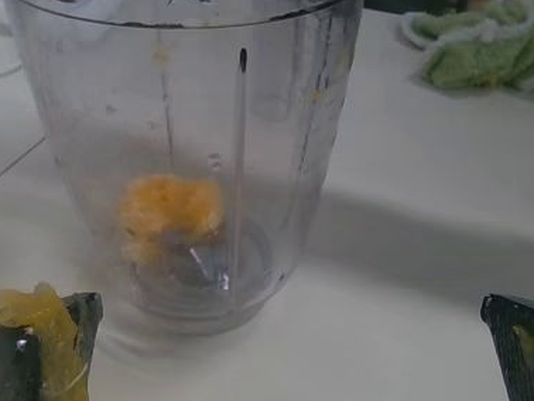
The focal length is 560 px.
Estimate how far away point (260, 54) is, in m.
0.160
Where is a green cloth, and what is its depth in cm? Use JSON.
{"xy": [500, 44], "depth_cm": 43.4}
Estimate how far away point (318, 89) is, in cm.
18.9
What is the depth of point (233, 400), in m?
0.252
